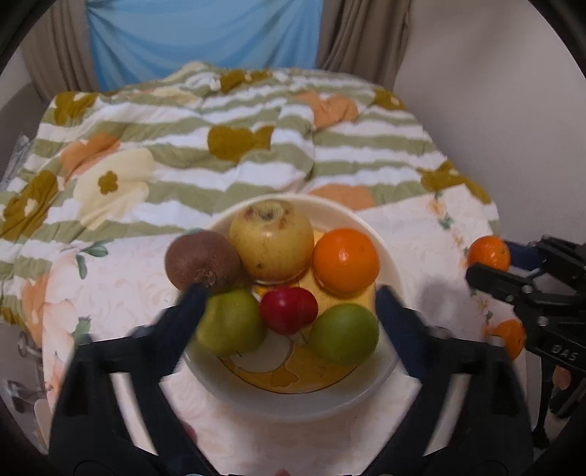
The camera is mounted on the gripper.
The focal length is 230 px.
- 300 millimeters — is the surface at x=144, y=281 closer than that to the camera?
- yes
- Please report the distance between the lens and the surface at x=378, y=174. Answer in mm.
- around 519 millimeters
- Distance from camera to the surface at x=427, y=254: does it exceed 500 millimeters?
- no
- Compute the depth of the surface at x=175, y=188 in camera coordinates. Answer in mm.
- around 478 millimeters
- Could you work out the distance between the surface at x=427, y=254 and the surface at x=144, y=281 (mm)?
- around 320 millimeters
